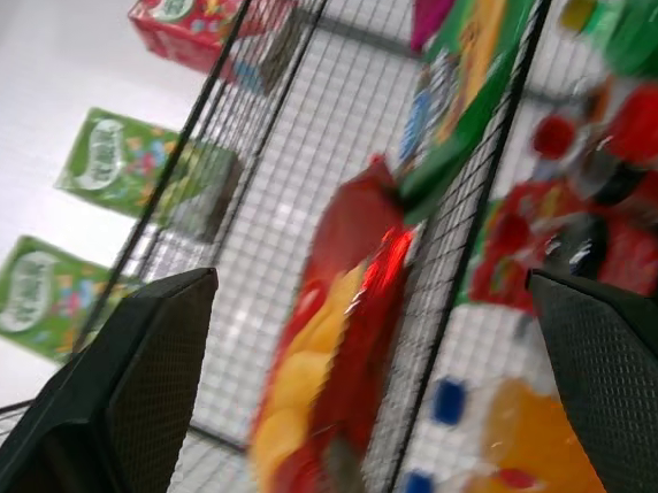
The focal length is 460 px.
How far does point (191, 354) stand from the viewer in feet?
0.284

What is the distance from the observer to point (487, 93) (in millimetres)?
154

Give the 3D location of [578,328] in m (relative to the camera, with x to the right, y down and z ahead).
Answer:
(0.047, 0.016, 0.085)

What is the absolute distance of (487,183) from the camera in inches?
6.42

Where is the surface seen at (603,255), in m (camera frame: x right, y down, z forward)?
(0.177, 0.006, 0.290)

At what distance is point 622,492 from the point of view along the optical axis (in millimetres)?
70

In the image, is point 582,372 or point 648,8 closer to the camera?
point 582,372

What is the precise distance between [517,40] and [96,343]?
156 mm

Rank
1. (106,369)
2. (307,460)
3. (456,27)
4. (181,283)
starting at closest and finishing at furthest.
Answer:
(106,369) < (181,283) < (307,460) < (456,27)

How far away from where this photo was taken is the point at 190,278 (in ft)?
0.307

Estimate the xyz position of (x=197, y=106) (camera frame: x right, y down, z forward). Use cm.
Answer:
(-7.0, -7.4, 23.9)

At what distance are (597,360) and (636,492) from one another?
0.020 meters

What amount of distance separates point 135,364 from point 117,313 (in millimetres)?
14

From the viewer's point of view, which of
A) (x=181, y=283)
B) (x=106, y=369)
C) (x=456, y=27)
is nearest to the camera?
(x=106, y=369)

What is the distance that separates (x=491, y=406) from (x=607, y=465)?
245mm

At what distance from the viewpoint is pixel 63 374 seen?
0.065 m

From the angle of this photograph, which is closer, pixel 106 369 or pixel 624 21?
pixel 106 369

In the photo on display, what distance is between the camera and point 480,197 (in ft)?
0.547

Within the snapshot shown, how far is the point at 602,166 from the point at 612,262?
0.221 feet

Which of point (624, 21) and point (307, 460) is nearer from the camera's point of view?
point (307, 460)

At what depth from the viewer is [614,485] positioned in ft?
0.238

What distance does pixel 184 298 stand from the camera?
0.084 metres

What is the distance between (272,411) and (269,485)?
0.083 ft
